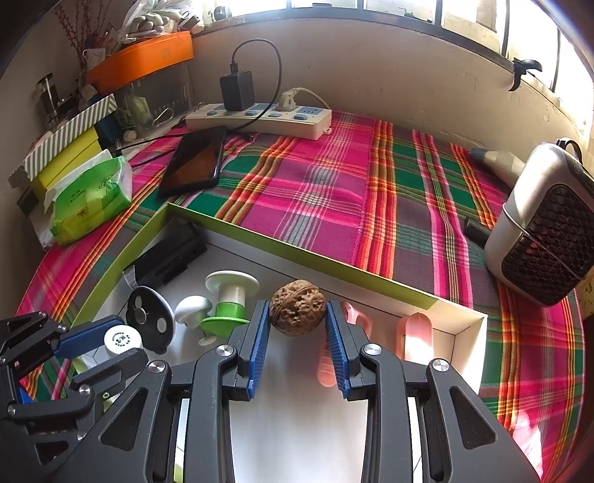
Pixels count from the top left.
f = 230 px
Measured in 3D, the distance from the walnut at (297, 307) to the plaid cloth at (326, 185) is 147mm.
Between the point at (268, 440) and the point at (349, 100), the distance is 494mm.
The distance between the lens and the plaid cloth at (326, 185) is 219mm.
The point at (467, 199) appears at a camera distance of 218mm.
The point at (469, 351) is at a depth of 95mm.
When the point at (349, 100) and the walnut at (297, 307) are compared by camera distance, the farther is the point at (349, 100).
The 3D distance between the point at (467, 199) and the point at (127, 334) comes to 356mm.
